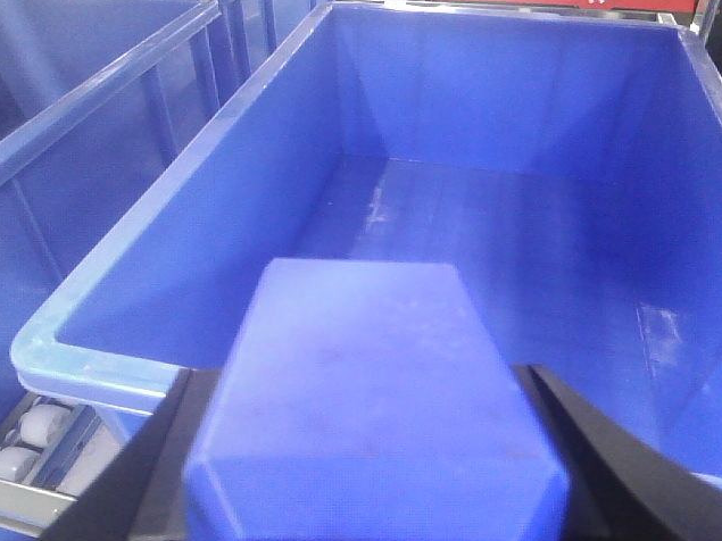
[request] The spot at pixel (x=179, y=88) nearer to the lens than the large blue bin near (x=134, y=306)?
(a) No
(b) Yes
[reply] (a)
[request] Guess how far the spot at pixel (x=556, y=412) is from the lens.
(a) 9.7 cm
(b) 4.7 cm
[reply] (a)
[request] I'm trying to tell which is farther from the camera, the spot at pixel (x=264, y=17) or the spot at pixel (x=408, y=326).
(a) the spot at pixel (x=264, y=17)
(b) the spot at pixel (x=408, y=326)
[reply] (a)
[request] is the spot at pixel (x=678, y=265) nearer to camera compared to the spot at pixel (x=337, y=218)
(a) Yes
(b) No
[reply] (a)
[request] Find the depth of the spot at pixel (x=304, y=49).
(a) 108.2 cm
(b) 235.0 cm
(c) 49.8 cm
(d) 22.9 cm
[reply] (c)
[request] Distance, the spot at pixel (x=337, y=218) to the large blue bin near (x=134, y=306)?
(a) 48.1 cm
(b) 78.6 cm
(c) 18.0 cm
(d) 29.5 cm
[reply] (d)
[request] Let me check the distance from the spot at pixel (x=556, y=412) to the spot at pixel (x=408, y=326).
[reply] 2.9 cm
